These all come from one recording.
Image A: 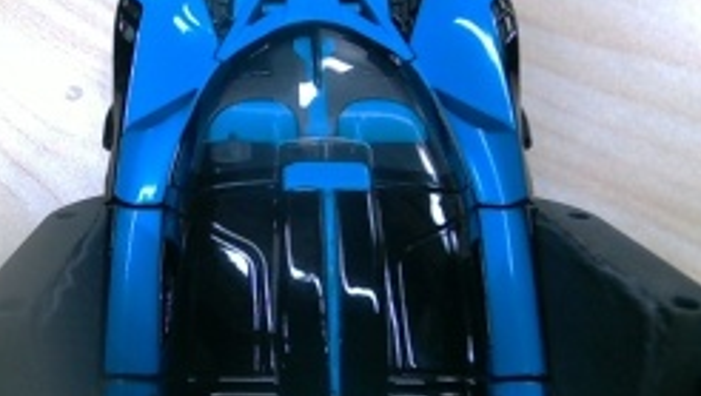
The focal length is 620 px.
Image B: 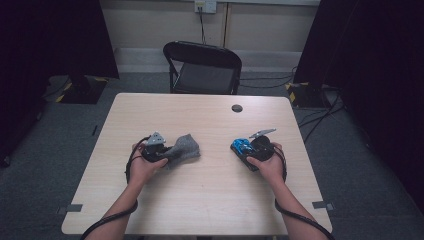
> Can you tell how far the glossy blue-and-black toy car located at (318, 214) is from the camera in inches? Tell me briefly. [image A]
The camera is 2.8 inches from the glossy blue-and-black toy car located at (318, 214).
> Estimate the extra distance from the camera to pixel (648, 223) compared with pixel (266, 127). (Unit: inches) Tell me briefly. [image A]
Looks like 1.6 inches.
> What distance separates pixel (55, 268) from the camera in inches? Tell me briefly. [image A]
About 2.5 inches from the camera.
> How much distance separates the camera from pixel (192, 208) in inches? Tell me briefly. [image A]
The depth is 3.0 inches.
